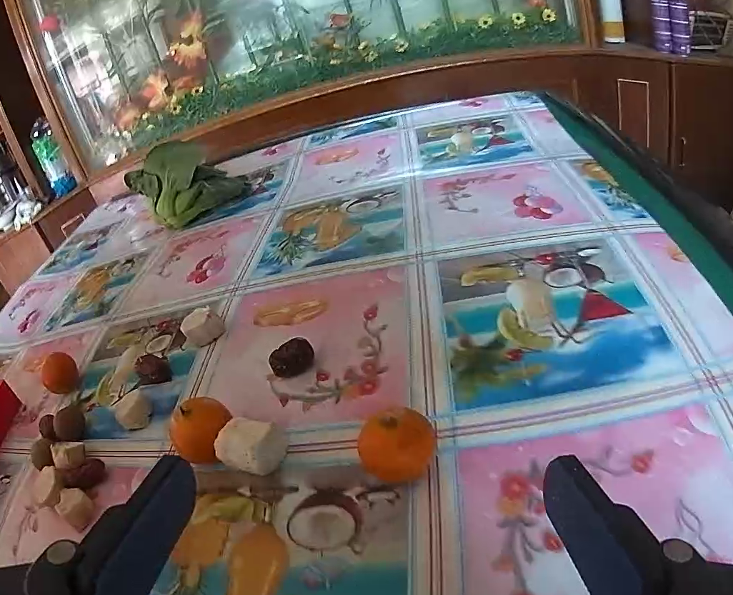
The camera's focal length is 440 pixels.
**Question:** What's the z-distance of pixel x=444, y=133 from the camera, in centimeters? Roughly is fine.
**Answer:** About 49 centimeters from the camera.

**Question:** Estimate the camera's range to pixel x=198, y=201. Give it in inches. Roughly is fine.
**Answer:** Roughly 19 inches.

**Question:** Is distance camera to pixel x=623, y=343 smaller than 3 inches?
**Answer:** no

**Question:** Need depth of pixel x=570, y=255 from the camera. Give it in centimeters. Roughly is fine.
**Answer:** Depth: 27 centimeters.

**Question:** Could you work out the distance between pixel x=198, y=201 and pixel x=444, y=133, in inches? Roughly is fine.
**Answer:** They're about 12 inches apart.

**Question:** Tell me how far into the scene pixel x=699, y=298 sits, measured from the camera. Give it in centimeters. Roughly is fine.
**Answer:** 21 centimeters or so.

